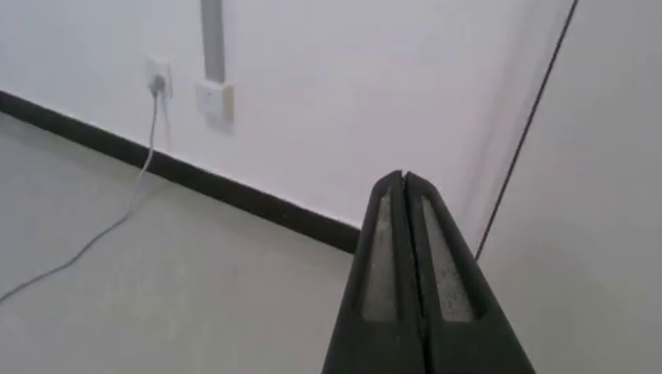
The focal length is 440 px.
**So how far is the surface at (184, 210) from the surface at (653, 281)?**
Somewhere around 0.725 m.

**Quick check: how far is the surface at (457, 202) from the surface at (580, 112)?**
Around 0.367 m, point to point.

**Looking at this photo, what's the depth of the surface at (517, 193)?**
That's 0.334 m.

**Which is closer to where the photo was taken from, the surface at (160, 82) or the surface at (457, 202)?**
That would be the surface at (457, 202).

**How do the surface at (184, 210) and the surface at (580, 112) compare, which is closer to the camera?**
Closer: the surface at (580, 112)

